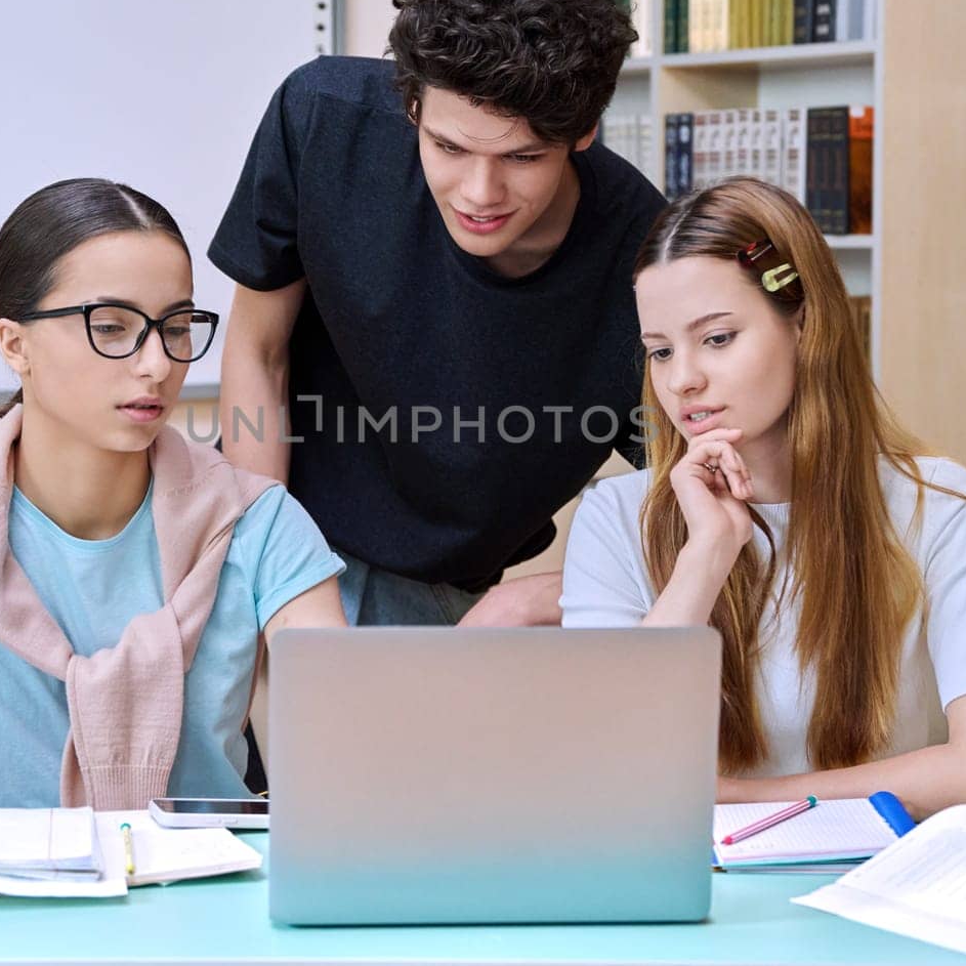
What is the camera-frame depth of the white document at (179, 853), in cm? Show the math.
Opposite edges: (105, 865), (263, 857)
Actual size across the line of sight: about 11.4 cm
Apparent size = sqrt((263 - 105)^2 + (865 - 857)^2) = 158 px
Focal length: about 1730 px
Distance = focal length * actual size / apparent size = 1730 * 11.4 / 158 = 124.8 cm
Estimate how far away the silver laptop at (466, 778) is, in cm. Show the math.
Opposite edges: (270, 778), (716, 778)
Actual size across the line of sight: about 27.7 cm
Apparent size = 716 - 270 = 446 px
Distance = focal length * actual size / apparent size = 1730 * 27.7 / 446 = 107.4 cm
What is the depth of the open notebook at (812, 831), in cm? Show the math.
Opposite edges: (715, 839), (914, 824)
Actual size across the line of sight: about 15.1 cm
Apparent size = sqrt((914 - 715)^2 + (839 - 824)^2) = 200 px
Distance = focal length * actual size / apparent size = 1730 * 15.1 / 200 = 130.6 cm
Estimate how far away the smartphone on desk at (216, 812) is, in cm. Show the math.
Opposite edges: (149, 814), (269, 814)
Actual size across the line of sight: about 9.4 cm
Apparent size = 269 - 149 = 120 px
Distance = focal length * actual size / apparent size = 1730 * 9.4 / 120 = 135.5 cm
